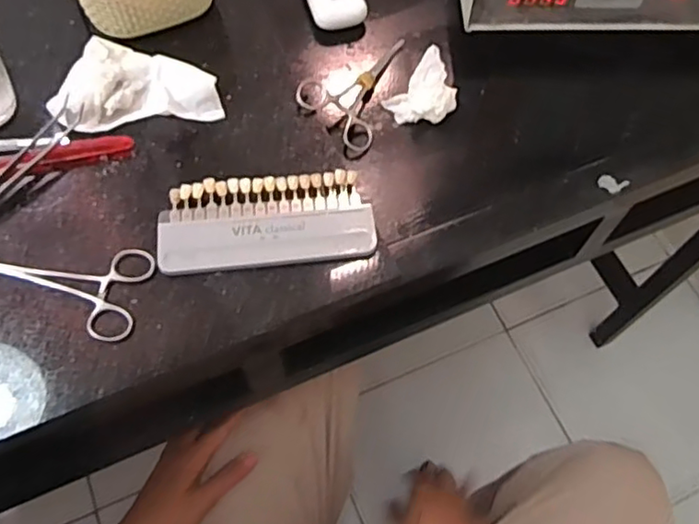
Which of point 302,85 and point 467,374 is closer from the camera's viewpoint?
point 302,85

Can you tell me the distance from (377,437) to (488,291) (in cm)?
64.2

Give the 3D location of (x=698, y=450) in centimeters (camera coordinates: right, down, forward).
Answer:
(68.5, 37.1, 120.6)

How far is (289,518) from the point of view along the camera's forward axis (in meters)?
0.56

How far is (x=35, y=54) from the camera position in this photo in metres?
0.52

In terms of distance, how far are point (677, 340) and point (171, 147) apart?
1.12 metres

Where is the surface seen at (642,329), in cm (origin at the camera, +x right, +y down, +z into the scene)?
(60.7, 13.9, 127.9)

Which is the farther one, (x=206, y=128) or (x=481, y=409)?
(x=481, y=409)

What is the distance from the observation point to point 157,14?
0.50 m

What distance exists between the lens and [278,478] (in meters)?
0.57

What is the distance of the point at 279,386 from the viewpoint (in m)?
0.53

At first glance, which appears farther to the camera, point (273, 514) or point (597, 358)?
point (597, 358)

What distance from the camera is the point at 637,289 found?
3.339ft

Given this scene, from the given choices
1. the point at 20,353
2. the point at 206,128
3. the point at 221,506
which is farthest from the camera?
the point at 221,506

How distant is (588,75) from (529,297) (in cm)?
67.9

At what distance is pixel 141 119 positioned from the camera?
0.47 metres

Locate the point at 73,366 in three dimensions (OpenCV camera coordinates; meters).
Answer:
(-0.174, 0.065, 0.399)

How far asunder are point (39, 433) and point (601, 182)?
1.425ft

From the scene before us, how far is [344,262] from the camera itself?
0.43 m

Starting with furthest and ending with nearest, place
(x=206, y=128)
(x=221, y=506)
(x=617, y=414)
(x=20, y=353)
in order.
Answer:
(x=617, y=414) > (x=221, y=506) > (x=206, y=128) > (x=20, y=353)

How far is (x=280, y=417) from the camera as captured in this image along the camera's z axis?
23.53 inches

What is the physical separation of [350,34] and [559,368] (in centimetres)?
105.2

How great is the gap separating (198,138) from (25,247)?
14.2 centimetres
